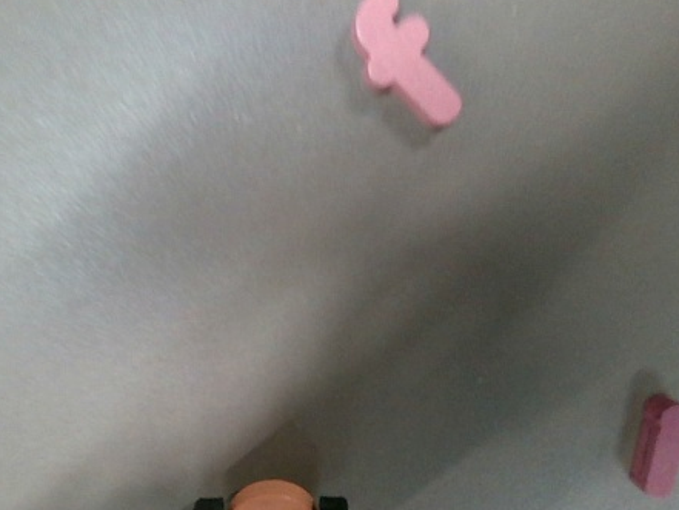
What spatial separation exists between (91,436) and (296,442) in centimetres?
5.4

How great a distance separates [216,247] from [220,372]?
32 mm

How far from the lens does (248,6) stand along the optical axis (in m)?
0.142

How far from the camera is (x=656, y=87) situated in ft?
0.520

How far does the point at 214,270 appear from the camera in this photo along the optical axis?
0.148m

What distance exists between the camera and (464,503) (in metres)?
0.166

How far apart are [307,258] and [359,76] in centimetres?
4.6

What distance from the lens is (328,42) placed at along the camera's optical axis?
146mm

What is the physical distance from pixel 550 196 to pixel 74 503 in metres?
0.149

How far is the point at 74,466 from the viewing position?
0.488ft

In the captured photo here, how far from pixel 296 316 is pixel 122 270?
4.5 centimetres

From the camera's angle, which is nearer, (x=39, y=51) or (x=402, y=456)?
(x=39, y=51)

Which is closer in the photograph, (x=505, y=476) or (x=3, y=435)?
(x=3, y=435)

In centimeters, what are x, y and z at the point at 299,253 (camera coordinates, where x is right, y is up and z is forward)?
(-1.0, 0.0, 15.1)

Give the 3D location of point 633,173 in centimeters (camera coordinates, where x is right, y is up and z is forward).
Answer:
(7.6, 2.1, 16.1)

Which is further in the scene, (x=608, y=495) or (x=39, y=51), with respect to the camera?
(x=608, y=495)

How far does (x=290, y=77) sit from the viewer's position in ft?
0.478

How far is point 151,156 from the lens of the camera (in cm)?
14.3

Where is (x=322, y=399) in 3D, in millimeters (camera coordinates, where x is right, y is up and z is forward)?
(-5, -39, 156)

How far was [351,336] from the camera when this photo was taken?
15.5 centimetres

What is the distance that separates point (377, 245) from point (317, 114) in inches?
1.39
